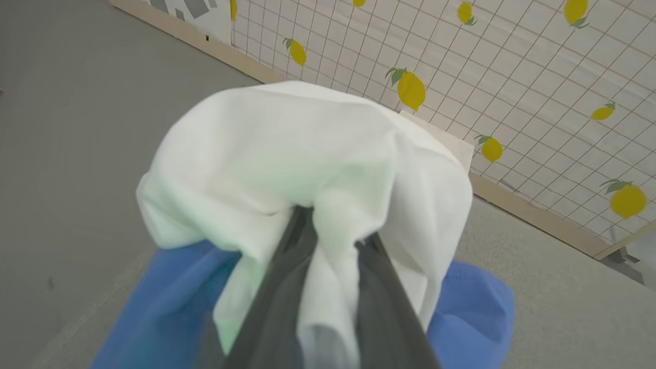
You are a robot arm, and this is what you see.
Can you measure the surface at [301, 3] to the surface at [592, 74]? 25.9 in
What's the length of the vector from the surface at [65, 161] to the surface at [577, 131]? 44.6 in
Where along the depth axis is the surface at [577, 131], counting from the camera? 27.5 in
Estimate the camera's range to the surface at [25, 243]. 21.5 in
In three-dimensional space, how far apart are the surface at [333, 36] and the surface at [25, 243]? 31.4 in
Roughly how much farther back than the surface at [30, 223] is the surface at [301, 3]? 8.7 in
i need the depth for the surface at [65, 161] 26.4 in
